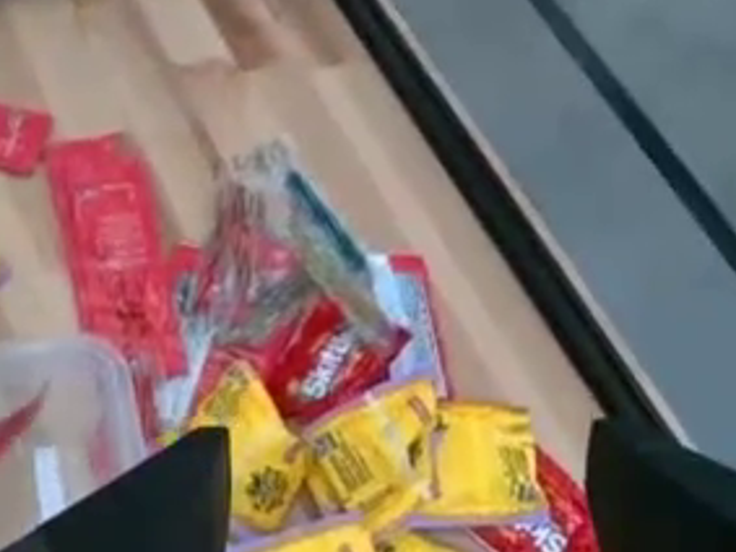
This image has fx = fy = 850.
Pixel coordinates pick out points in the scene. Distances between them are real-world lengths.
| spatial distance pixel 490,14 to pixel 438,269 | 154.0 cm |
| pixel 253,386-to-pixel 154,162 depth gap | 8.8 cm |
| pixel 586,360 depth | 51.8 cm |
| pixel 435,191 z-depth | 56.8 cm |
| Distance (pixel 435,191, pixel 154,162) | 18.3 cm |
